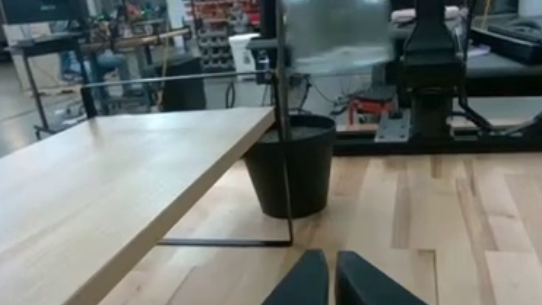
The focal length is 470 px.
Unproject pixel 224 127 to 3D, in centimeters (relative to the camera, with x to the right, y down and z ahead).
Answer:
(-4.1, -2.1, 42.8)

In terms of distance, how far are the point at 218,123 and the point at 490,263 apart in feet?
0.99

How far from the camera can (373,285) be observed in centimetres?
8.3

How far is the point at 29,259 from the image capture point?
8.89 inches

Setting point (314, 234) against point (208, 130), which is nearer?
point (208, 130)

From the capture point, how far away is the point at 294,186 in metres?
0.57

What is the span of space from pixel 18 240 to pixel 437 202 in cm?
50.9

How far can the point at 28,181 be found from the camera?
1.134ft

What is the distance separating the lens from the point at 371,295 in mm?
79

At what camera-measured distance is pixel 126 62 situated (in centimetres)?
358.2

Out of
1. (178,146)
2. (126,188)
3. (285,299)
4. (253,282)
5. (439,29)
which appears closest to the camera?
(285,299)

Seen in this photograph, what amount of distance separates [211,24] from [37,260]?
11.616 feet

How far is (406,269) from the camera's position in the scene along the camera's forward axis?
465 mm

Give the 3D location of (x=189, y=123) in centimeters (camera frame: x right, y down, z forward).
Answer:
(-7.9, -2.8, 46.7)

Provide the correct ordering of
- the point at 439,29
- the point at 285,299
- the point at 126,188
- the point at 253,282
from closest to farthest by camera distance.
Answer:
the point at 285,299, the point at 126,188, the point at 253,282, the point at 439,29

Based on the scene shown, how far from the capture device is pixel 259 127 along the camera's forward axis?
1.417 ft

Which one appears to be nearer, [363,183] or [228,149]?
[228,149]

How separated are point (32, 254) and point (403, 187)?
540 mm

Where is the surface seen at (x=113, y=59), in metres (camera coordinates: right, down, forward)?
(-1.145, -0.675, 3.542)

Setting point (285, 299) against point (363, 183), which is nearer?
point (285, 299)

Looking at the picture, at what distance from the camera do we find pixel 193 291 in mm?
475

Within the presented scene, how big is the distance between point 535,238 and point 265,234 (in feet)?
1.01

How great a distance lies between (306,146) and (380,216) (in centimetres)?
13.9
